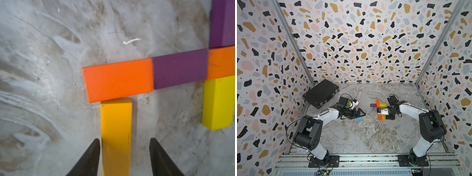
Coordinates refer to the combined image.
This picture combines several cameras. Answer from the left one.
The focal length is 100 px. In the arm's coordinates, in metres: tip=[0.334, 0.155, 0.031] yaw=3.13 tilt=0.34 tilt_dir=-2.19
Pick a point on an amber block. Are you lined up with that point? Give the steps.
Amber block: at (115, 129)
Spot straight below the gripper: (125, 140)
Error right in the image ≈ -0.009 m
Error up in the image ≈ 0.013 m
Image right, in the arm's axes = (cos(yaw), sin(yaw)) = (cos(3.13), sin(3.13)) = (-1.000, 0.012)
Image up, in the arm's axes = (-sin(yaw), cos(yaw)) = (-0.012, -1.000)
Move = error right · image right + error up · image up = -0.009 · (-1.000, 0.012) + 0.013 · (-0.012, -1.000) = (0.009, -0.013) m
New position = tip + move = (0.334, 0.155) + (0.009, -0.013) = (0.343, 0.142) m
Distance to move = √(0.009² + (-0.013)²) = 0.016 m
Lined up (within 0.02 m)? 0.016 < 0.02, so yes
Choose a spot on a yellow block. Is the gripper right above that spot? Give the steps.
Yellow block: at (219, 102)
Spot straight below the gripper: (125, 140)
Error right in the image ≈ 0.110 m
Error up in the image ≈ 0.031 m
Image right, in the arm's axes = (cos(yaw), sin(yaw)) = (cos(3.13), sin(3.13)) = (-1.000, 0.012)
Image up, in the arm's axes = (-sin(yaw), cos(yaw)) = (-0.012, -1.000)
Move = error right · image right + error up · image up = 0.110 · (-1.000, 0.012) + 0.031 · (-0.012, -1.000) = (-0.110, -0.030) m
New position = tip + move = (0.334, 0.155) + (-0.110, -0.030) = (0.224, 0.125) m
Distance to move = √((-0.110)² + (-0.030)²) = 0.114 m
Lined up (within 0.02 m)? 0.114 ≥ 0.02, so no
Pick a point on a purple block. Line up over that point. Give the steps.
Purple block: at (229, 21)
Spot straight below the gripper: (125, 140)
Error right in the image ≈ 0.098 m
Error up in the image ≈ 0.107 m
Image right, in the arm's axes = (cos(yaw), sin(yaw)) = (cos(3.13), sin(3.13)) = (-1.000, 0.012)
Image up, in the arm's axes = (-sin(yaw), cos(yaw)) = (-0.012, -1.000)
Move = error right · image right + error up · image up = 0.098 · (-1.000, 0.012) + 0.107 · (-0.012, -1.000) = (-0.099, -0.106) m
New position = tip + move = (0.334, 0.155) + (-0.099, -0.106) = (0.235, 0.049) m
Distance to move = √((-0.099)² + (-0.106)²) = 0.145 m
Already lined up (within 0.02 m)? 0.145 ≥ 0.02, so no
